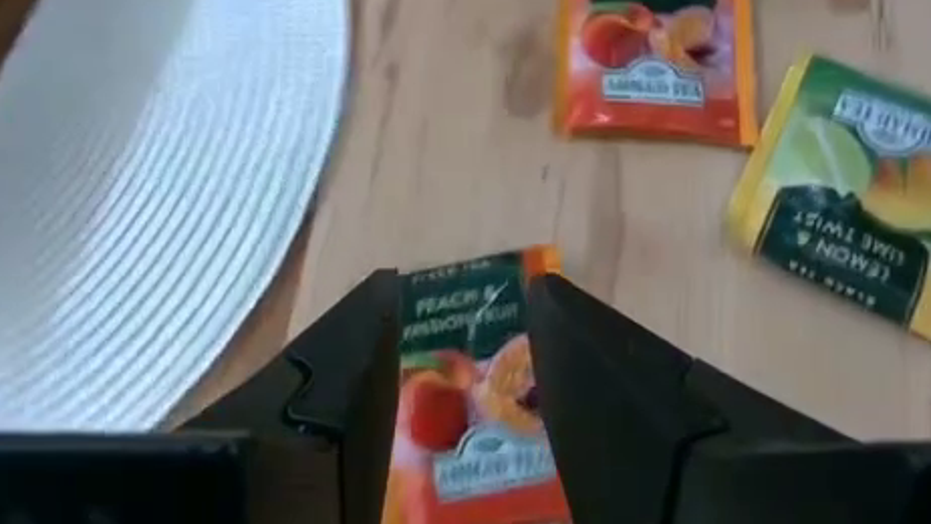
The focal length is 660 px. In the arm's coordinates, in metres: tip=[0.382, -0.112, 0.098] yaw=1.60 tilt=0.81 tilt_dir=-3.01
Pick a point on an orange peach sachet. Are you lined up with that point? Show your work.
Orange peach sachet: pixel (468, 400)
Where the gripper would land if lowered straight down: (483, 394)
Offset right in the picture ≈ -0.005 m
Offset up in the picture ≈ -0.002 m
Picture right, in the arm's axes = (cos(yaw), sin(yaw)) = (cos(1.60), sin(1.60)) = (-0.029, 1.000)
Picture up, in the arm's axes = (-sin(yaw), cos(yaw)) = (-1.000, -0.029)
Move = offset right × picture right + offset up × picture up = -0.005 × (-0.029, 1.000) + (-0.002) × (-1.000, -0.029) = (0.002, -0.005) m
Goal = tip + move = (0.382, -0.112) + (0.002, -0.005) = (0.384, -0.117) m
Length of the move = √(0.002² + (-0.005)²) = 0.005 m
Lined up (within 0.02 m)? 0.005 < 0.02, so yes
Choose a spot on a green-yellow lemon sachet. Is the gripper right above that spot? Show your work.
Green-yellow lemon sachet: pixel (875, 196)
Where the gripper would land if lowered straight down: (483, 394)
Offset right in the picture ≈ 0.118 m
Offset up in the picture ≈ 0.053 m
Picture right, in the arm's axes = (cos(yaw), sin(yaw)) = (cos(1.60), sin(1.60)) = (-0.029, 1.000)
Picture up, in the arm's axes = (-sin(yaw), cos(yaw)) = (-1.000, -0.029)
Move = offset right × picture right + offset up × picture up = 0.118 × (-0.029, 1.000) + 0.053 × (-1.000, -0.029) = (-0.056, 0.116) m
Goal = tip + move = (0.382, -0.112) + (-0.056, 0.116) = (0.326, 0.004) m
Length of the move = √((-0.056)² + 0.116²) = 0.129 m
Lined up (within 0.02 m)? 0.129 ≥ 0.02, so no
